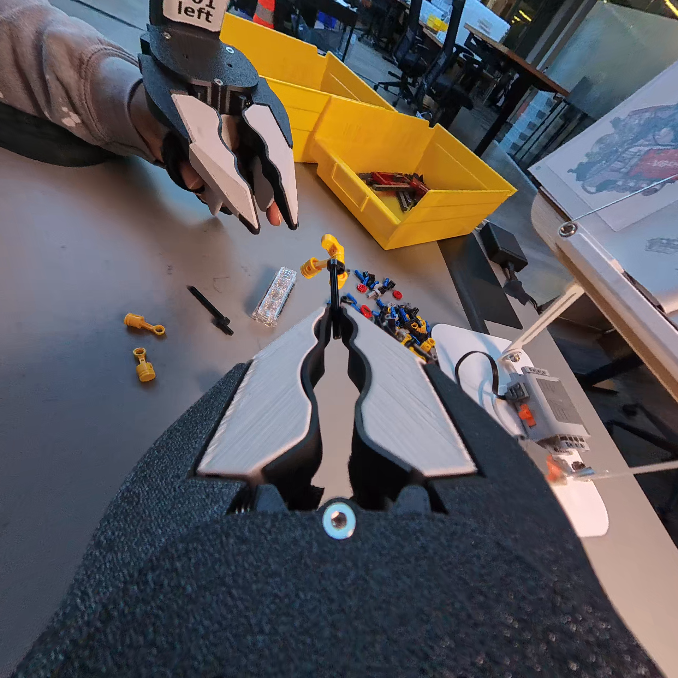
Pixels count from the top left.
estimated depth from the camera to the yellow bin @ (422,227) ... 41 centimetres
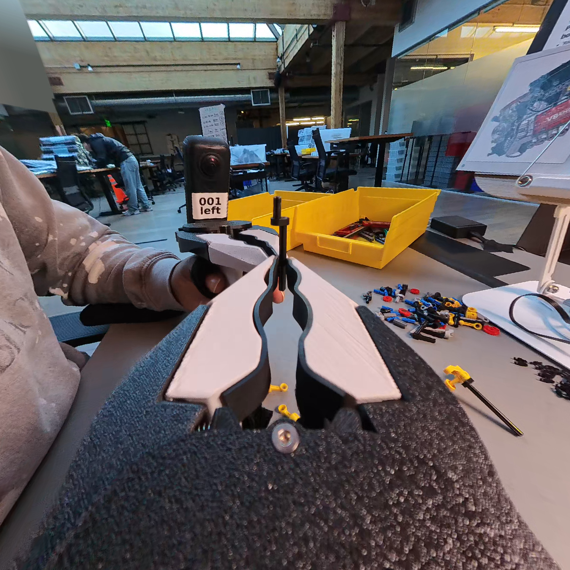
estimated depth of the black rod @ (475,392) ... 21 centimetres
